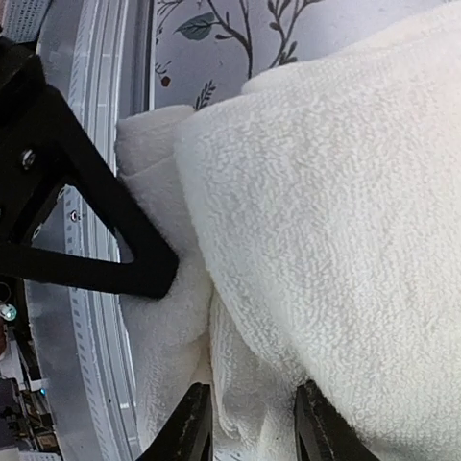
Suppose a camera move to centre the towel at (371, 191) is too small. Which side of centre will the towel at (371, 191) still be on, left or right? right
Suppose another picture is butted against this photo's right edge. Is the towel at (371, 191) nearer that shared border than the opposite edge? yes
